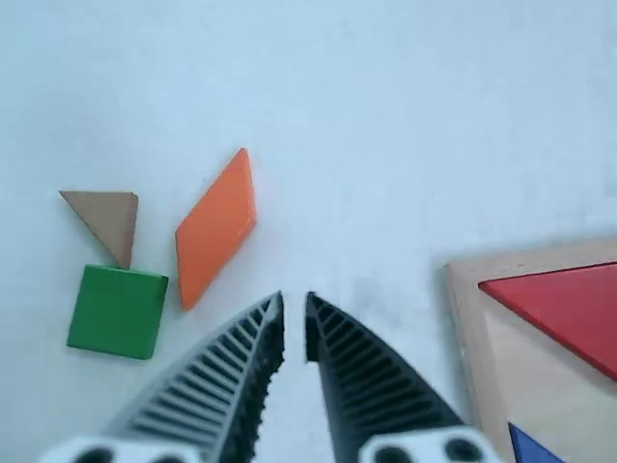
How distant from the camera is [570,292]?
6.87 inches

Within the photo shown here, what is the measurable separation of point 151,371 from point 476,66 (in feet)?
0.660

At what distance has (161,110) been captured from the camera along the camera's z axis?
0.212 m

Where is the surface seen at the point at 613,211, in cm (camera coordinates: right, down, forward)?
(13.0, -0.9, 18.6)

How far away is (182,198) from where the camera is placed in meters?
0.201

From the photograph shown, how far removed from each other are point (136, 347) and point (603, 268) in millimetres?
193

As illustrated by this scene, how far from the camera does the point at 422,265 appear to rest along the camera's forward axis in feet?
0.612

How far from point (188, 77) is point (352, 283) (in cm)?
12.8

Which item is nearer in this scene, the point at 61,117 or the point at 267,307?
the point at 267,307

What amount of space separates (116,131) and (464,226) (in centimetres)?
16.8

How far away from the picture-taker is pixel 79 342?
0.598 ft

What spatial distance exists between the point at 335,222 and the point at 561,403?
0.115 meters

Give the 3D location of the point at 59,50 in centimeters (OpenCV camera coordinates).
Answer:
(-12.8, -9.3, 22.4)

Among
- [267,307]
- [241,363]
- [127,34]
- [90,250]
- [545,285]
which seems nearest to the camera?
[241,363]

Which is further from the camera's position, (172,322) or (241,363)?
(172,322)

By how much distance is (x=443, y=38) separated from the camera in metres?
0.210

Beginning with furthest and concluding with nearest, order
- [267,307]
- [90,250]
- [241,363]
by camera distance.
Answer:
[90,250] → [267,307] → [241,363]

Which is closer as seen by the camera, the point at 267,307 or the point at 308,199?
the point at 267,307

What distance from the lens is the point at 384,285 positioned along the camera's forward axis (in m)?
0.186

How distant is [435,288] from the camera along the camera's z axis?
18.4 centimetres

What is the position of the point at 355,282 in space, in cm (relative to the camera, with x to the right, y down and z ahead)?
(2.0, 2.1, 18.7)

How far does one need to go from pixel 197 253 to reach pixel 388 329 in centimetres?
8.7

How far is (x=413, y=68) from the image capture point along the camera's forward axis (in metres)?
0.207
